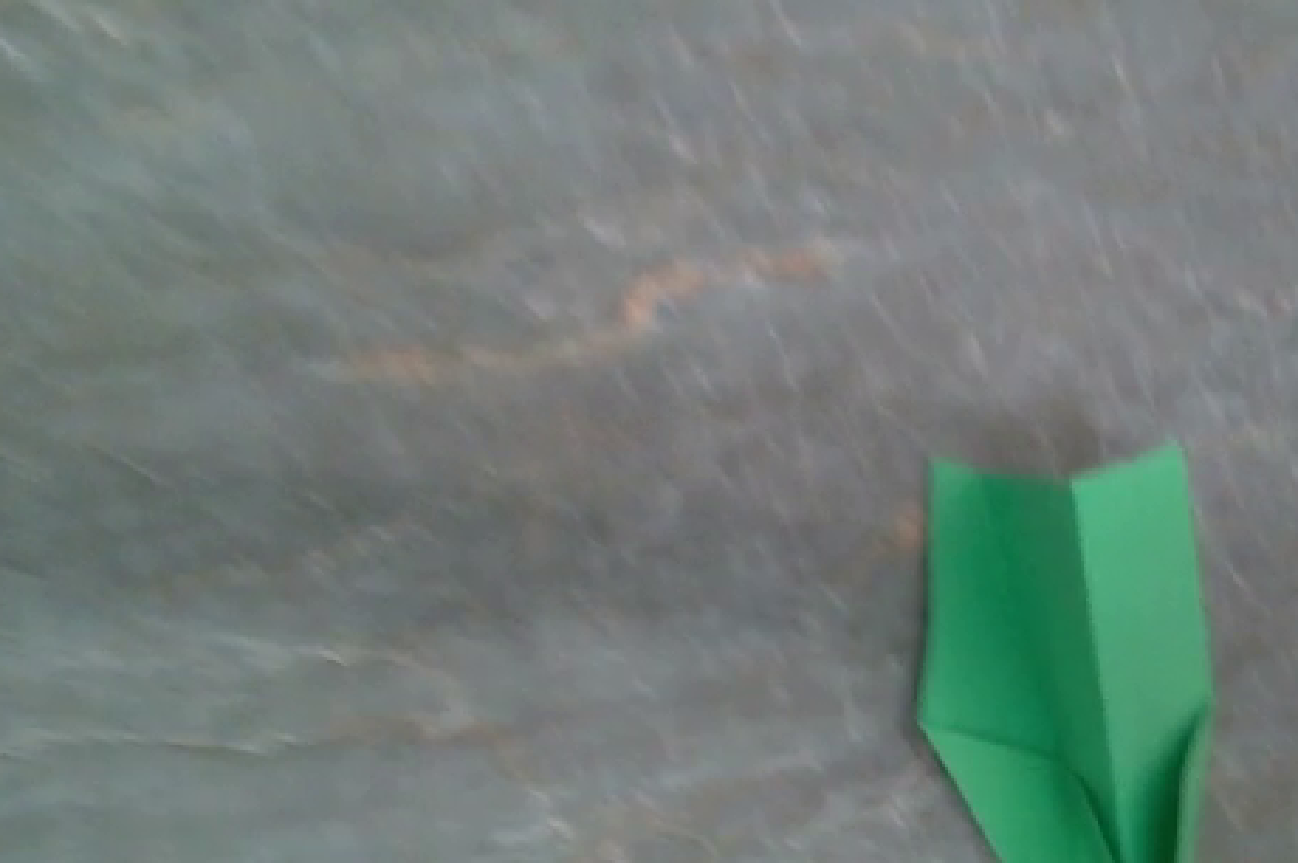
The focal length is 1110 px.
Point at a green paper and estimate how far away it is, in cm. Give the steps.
Position in the image: (1068, 689)
Edge pixels: (946, 765), (1203, 765)
Size in pixels = 1203 - 946 = 257 px
Actual size ≈ 8.3 cm
Depth = focal length * actual size / size in pixels = 1110 * 8.3 / 257 = 35.8 cm
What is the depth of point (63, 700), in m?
0.25
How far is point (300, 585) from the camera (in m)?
0.28
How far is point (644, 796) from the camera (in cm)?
30.1
